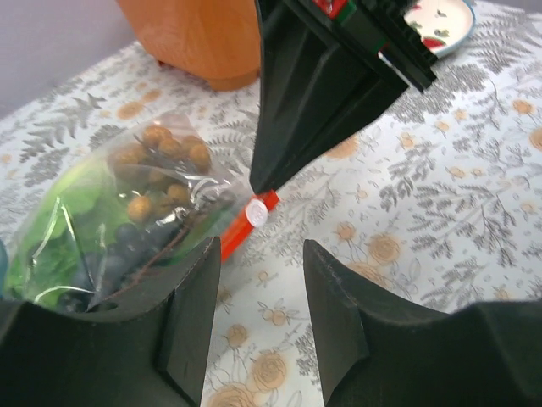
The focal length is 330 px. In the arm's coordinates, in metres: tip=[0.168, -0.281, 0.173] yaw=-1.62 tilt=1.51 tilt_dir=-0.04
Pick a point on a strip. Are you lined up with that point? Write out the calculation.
Strip: pixel (241, 229)
Going straight down, the gripper lands at: (286, 339)
Gap right in the image ~ -0.014 m
Gap up in the image ~ 0.025 m
Image right, in the arm's axes = (cos(yaw), sin(yaw)) = (cos(-1.62), sin(-1.62)) = (-0.049, -0.999)
Image up, in the arm's axes = (-sin(yaw), cos(yaw)) = (0.999, -0.049)
Move = gap right * image right + gap up * image up = -0.014 * (-0.049, -0.999) + 0.025 * (0.999, -0.049) = (0.026, 0.013) m
Target = tip + move = (0.168, -0.281) + (0.026, 0.013) = (0.194, -0.268) m
Length of the move = sqrt(0.026**2 + 0.013**2) = 0.029 m
Lined up (within 0.02 m)? 0.029 >= 0.02, so no
